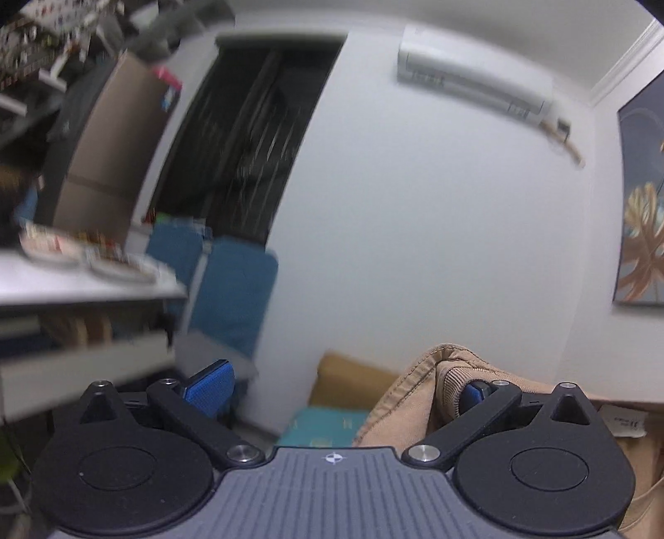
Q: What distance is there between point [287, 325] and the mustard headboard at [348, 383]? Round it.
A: Approx. 0.4 m
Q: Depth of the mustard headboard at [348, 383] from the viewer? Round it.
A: Approx. 1.2 m
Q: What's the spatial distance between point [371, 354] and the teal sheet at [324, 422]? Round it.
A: Approx. 0.4 m
